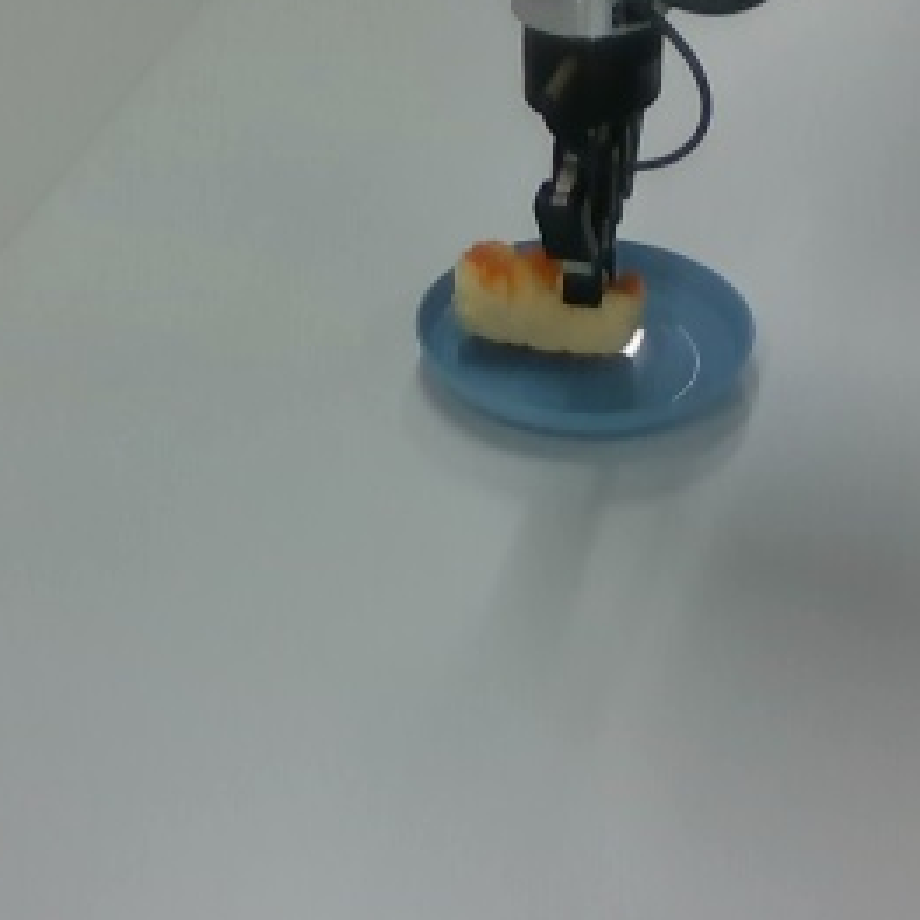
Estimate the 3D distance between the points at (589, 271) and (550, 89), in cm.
12.1
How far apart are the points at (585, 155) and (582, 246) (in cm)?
5.3
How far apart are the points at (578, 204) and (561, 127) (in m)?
0.044
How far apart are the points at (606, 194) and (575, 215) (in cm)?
4.3
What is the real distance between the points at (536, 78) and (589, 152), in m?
0.049
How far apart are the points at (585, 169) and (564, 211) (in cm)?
2.7
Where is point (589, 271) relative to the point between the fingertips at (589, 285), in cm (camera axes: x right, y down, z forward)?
-0.7, -0.5, -3.6
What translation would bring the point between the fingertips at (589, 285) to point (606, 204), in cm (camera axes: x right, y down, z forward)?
-0.3, -4.0, -6.4
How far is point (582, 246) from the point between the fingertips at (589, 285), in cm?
7.5
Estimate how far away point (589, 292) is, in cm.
122.8
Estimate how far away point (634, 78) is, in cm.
113.9
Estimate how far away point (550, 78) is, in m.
1.146
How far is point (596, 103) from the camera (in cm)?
114.3
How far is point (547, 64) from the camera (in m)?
1.144
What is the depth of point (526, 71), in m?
1.165
